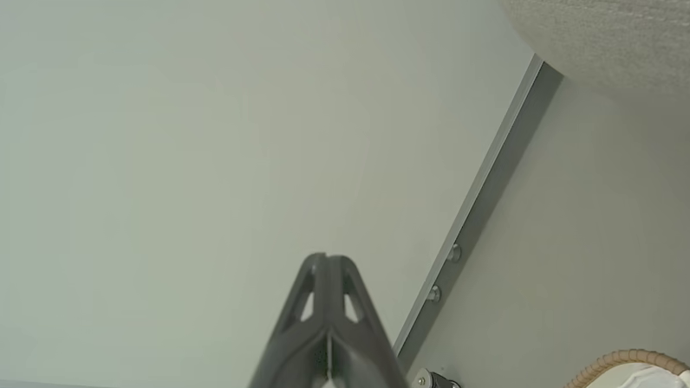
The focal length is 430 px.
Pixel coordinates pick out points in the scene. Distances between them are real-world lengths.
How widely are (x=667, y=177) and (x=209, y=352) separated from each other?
0.769 meters

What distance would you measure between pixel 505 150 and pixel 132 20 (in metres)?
0.631

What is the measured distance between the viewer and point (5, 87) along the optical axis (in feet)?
1.709

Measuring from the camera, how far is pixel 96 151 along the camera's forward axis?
0.584 metres

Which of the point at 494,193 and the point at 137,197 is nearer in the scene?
the point at 137,197

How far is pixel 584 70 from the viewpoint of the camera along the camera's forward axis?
0.296 m

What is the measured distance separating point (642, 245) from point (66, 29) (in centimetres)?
75.2

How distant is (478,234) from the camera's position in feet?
2.692

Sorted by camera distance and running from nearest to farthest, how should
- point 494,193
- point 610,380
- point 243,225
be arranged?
point 610,380
point 243,225
point 494,193

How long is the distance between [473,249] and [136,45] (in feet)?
2.168

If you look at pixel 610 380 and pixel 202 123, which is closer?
pixel 610 380

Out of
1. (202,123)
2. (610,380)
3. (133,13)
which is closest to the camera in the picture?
(610,380)

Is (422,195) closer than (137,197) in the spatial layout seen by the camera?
No

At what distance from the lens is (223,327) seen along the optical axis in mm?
768

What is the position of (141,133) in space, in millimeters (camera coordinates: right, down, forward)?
(-288, -86, 589)

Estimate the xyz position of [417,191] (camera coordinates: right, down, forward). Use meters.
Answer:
(0.121, -0.002, 0.725)

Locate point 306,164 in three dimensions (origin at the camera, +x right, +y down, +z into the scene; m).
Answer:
(-0.060, -0.045, 0.662)

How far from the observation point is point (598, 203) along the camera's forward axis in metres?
0.591

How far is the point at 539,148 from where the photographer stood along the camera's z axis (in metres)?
0.721

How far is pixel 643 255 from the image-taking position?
1.695 ft

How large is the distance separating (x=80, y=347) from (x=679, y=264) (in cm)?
90.5

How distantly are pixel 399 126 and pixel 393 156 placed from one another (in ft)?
0.157

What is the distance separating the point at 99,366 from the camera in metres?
0.742
